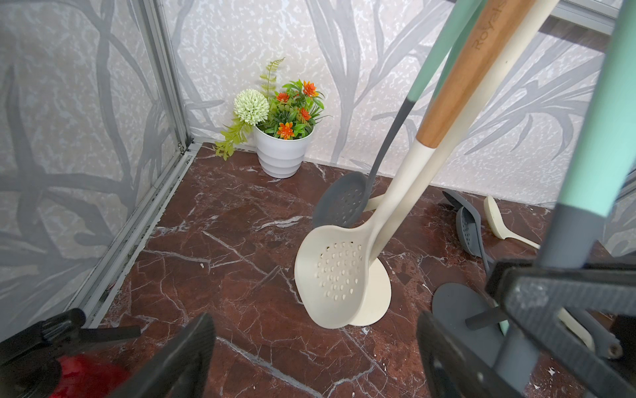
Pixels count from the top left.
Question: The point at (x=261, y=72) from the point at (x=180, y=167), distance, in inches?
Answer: 10.3

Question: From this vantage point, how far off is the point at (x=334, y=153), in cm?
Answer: 60.3

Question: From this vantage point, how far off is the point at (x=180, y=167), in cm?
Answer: 48.7

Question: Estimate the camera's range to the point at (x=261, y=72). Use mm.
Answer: 466

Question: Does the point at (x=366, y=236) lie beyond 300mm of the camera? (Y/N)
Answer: N

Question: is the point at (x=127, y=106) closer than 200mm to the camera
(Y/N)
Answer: N

